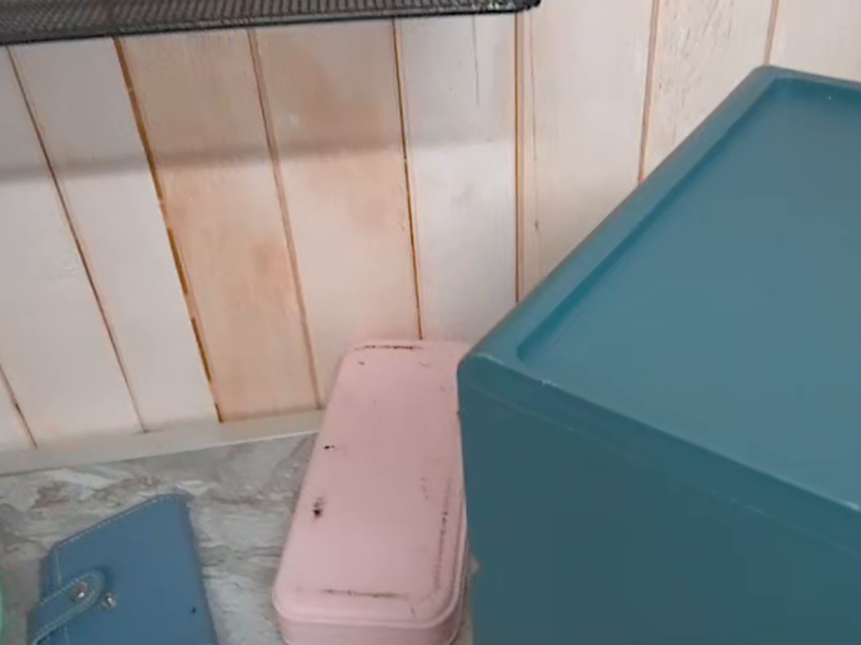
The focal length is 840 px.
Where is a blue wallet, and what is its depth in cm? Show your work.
Position in the image: (121, 631)
Endpoints: (29, 630), (205, 592)
Size in the image = √((205 − 29)² + (630 − 592)²) = 180 px
True size ≈ 8.2 cm
Distance = focal length × true size ÷ size in the image = 840 × 8.2 ÷ 180 = 38.3 cm
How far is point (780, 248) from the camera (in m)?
0.228
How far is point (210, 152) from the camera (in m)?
0.459
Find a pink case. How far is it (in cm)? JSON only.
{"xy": [371, 580], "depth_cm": 39.3}
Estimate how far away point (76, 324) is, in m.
0.504
